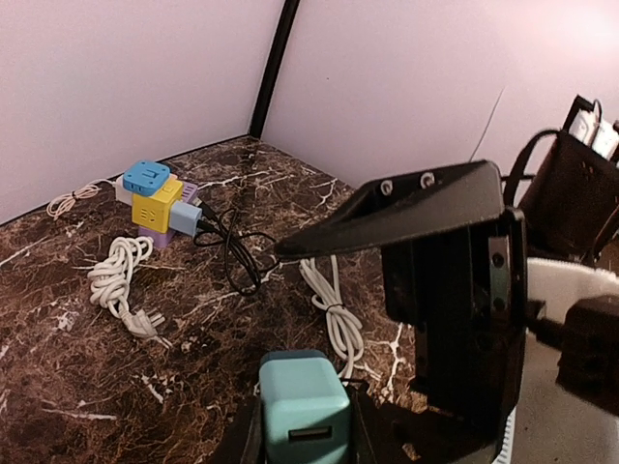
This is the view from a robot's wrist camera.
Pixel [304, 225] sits 64 centimeters from the camera.
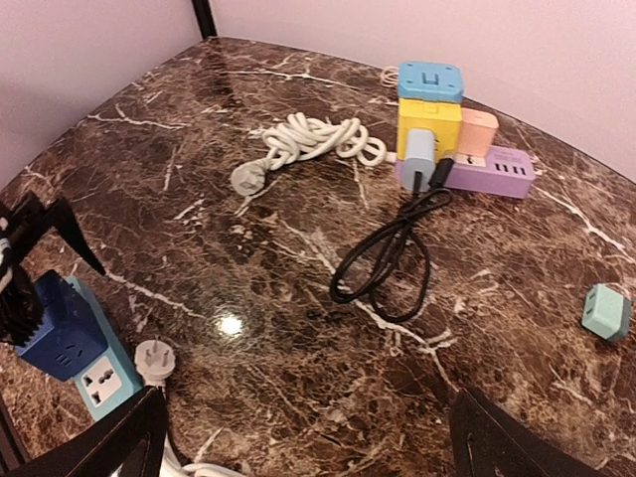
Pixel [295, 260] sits 31 centimeters from the camera.
